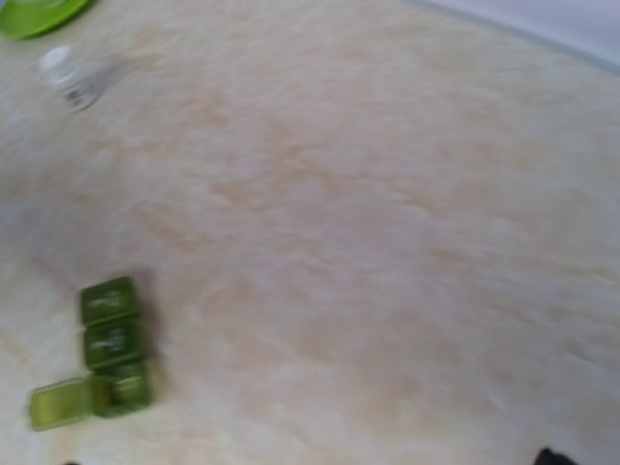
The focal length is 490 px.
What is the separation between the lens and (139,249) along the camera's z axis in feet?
1.185

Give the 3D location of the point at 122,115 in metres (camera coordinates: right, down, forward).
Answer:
(-0.171, -0.110, 0.440)

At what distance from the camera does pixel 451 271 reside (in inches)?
12.55

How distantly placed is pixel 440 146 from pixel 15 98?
17.49 inches

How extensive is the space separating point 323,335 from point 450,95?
229 mm

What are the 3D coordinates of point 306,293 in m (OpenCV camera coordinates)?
(0.001, 0.040, 0.325)

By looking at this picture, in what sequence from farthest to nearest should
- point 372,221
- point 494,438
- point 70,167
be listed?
point 70,167
point 372,221
point 494,438

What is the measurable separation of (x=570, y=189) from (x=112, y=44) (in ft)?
1.557

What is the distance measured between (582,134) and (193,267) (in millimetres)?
319

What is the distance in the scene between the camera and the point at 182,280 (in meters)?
0.343

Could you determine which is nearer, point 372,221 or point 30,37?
point 372,221

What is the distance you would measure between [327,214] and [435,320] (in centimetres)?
10.7

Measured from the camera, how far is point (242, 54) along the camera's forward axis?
45.9 cm

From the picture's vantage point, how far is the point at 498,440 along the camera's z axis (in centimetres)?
26.2

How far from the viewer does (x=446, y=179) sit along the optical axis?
1.167ft

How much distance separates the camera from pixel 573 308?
0.963ft

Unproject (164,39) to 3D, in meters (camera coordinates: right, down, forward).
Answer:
(-0.149, -0.205, 0.492)

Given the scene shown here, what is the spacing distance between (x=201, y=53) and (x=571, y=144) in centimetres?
35.0

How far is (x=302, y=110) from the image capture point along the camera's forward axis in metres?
0.410

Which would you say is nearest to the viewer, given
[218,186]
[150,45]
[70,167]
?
[218,186]

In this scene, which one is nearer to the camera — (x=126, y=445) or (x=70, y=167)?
(x=126, y=445)

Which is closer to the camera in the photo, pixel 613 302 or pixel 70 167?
pixel 613 302

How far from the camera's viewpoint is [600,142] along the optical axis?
13.94 inches
